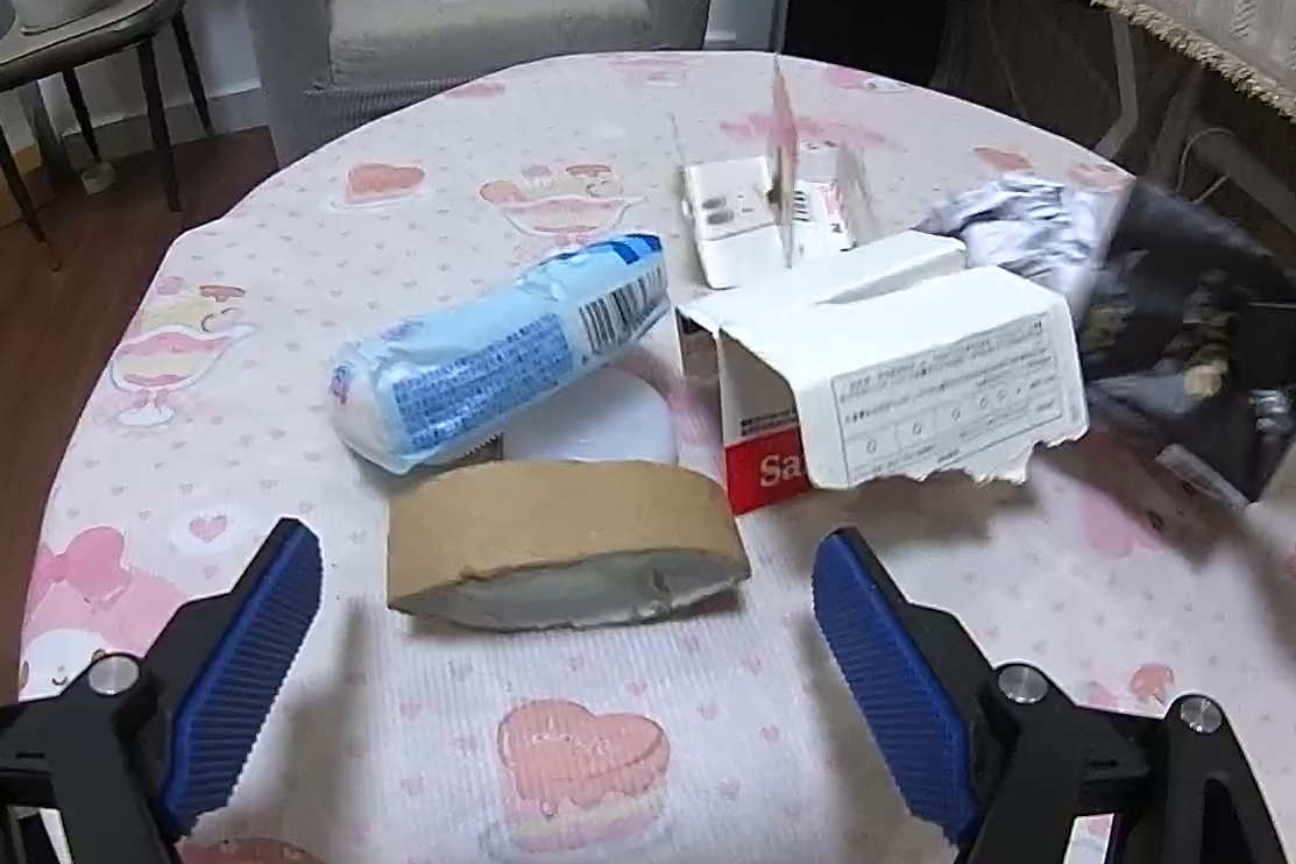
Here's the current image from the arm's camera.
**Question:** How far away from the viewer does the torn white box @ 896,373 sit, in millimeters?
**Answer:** approx. 116 millimeters

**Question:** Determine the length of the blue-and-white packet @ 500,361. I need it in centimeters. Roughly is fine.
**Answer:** approx. 8 centimeters

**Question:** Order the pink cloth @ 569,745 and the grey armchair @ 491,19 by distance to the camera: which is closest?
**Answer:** the pink cloth

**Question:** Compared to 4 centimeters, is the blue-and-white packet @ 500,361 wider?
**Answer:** no

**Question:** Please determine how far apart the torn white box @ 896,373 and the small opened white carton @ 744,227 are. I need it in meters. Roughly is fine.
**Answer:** approx. 0.13 meters

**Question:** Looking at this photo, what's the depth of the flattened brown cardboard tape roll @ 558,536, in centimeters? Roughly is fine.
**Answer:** approx. 11 centimeters

